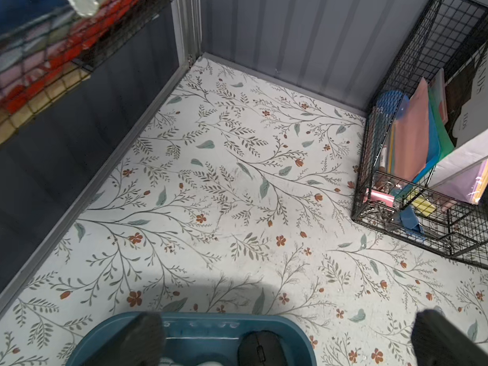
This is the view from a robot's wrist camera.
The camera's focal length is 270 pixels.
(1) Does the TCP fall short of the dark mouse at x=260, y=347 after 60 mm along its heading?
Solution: Yes.
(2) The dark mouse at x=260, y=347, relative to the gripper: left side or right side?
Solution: Left.
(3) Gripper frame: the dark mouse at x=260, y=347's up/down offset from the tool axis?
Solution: 229 mm down.
